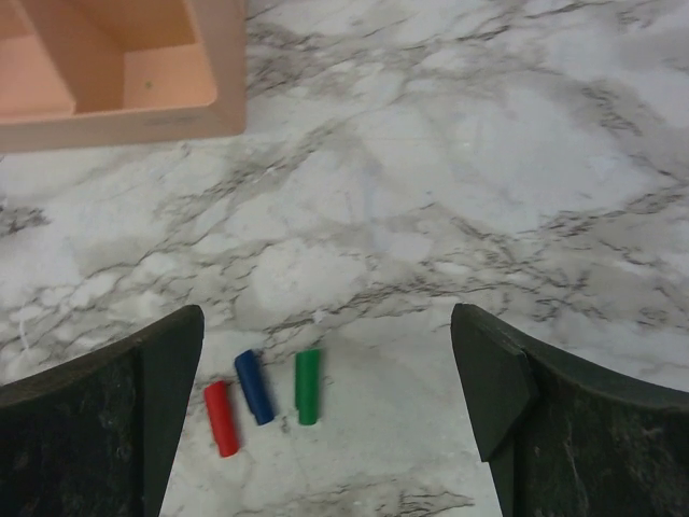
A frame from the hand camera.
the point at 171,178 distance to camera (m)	0.263
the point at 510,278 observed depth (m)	0.233
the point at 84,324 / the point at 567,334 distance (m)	0.286
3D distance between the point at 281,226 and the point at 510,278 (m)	0.134
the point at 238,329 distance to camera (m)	0.251
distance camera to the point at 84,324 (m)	0.263
